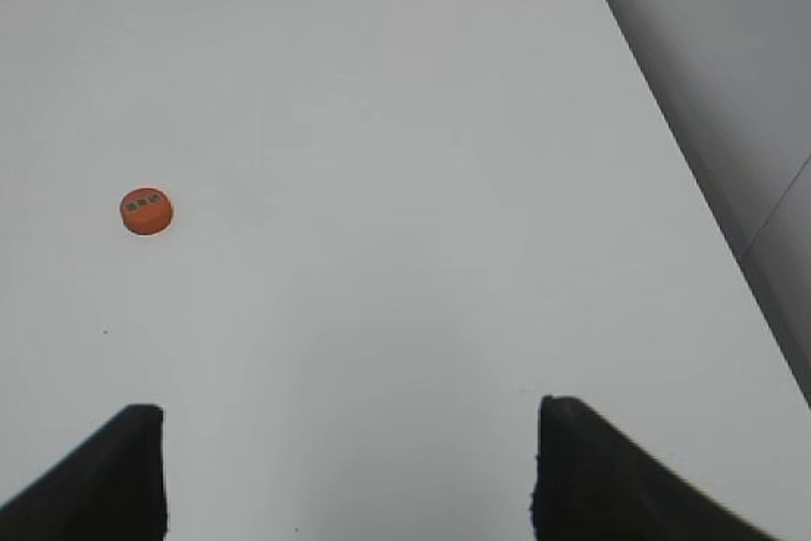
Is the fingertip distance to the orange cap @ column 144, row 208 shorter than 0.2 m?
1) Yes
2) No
2
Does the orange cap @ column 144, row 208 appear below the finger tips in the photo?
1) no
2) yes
1
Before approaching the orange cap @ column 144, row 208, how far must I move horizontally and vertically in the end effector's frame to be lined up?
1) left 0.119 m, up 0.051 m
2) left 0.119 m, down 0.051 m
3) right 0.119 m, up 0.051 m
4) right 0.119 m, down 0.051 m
2
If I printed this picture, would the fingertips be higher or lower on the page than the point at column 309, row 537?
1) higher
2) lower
1
